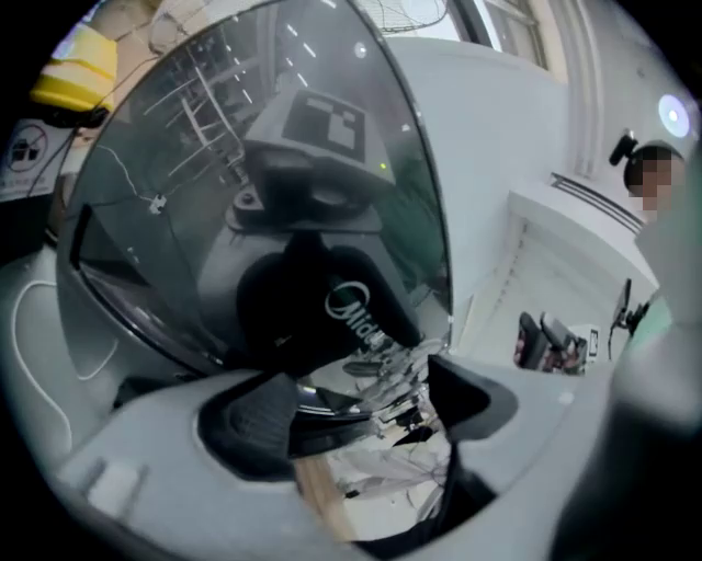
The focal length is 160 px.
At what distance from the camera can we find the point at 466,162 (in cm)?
79.0

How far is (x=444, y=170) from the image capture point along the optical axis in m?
0.793

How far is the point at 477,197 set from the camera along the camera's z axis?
96.1 cm

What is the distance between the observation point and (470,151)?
0.747m

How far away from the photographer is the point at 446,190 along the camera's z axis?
0.870 m

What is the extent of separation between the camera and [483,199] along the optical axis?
3.238ft

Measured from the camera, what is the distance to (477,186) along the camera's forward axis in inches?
36.08

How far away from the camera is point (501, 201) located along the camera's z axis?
1051 millimetres

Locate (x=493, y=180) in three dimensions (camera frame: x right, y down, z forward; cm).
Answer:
(102.6, -74.0, 92.2)

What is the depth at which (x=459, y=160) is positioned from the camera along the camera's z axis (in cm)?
77.1
